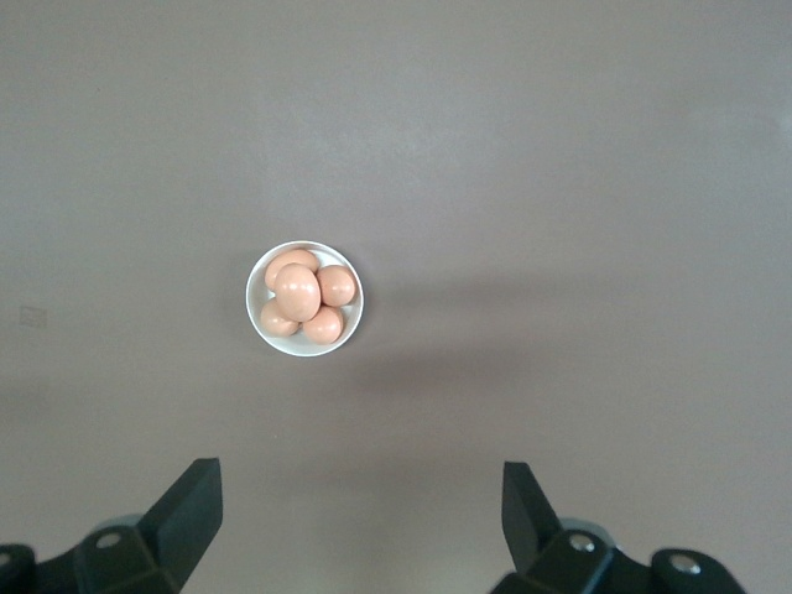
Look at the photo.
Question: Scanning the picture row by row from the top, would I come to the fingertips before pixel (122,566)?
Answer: yes

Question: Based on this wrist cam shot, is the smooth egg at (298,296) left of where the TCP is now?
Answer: yes

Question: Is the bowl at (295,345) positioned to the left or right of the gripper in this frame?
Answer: left

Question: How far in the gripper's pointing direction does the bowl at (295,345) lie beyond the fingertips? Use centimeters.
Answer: 33.6 centimeters

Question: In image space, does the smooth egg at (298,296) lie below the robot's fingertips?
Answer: no

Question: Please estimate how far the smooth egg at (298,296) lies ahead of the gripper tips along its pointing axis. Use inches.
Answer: 12.1 inches

